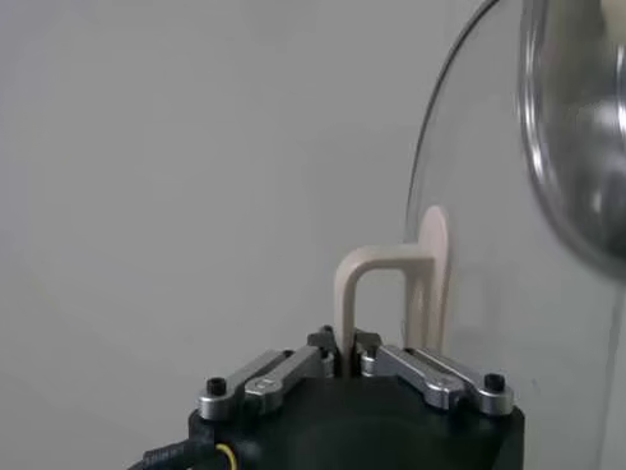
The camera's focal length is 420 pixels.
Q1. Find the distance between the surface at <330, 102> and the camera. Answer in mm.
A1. 518 mm

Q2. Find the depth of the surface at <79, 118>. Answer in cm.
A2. 56.3 cm

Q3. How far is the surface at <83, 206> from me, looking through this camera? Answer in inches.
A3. 23.2 in

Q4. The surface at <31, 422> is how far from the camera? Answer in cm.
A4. 67.2 cm

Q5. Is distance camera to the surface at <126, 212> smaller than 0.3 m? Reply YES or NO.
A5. NO

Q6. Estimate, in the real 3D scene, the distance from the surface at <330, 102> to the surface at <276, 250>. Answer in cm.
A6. 20.4 cm

